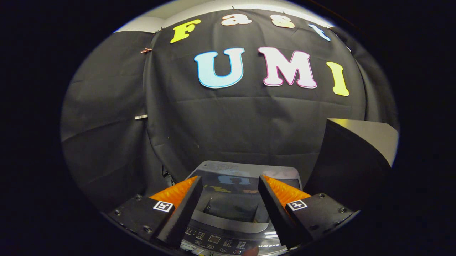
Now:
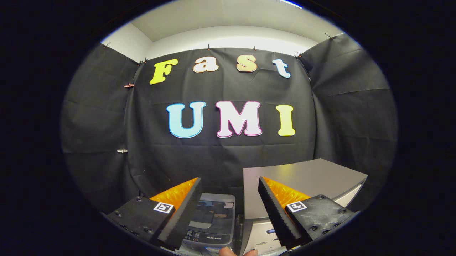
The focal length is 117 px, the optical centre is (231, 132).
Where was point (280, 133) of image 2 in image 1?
[335, 90]
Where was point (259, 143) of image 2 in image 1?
[315, 98]
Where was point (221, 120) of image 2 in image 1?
[267, 66]
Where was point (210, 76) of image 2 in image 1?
[244, 28]
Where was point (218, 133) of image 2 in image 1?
[266, 80]
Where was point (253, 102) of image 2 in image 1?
[302, 53]
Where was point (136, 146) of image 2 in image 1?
[157, 109]
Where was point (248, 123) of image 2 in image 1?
[300, 72]
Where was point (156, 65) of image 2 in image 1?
[175, 28]
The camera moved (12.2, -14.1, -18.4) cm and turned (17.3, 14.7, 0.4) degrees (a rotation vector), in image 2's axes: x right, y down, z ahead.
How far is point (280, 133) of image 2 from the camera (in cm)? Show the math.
In image 1: (335, 90)
Lens distortion: too large to triangulate
Depth ≈ 89.3 cm
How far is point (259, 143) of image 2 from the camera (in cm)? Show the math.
In image 1: (315, 98)
Lens distortion: too large to triangulate
Depth ≈ 88.8 cm
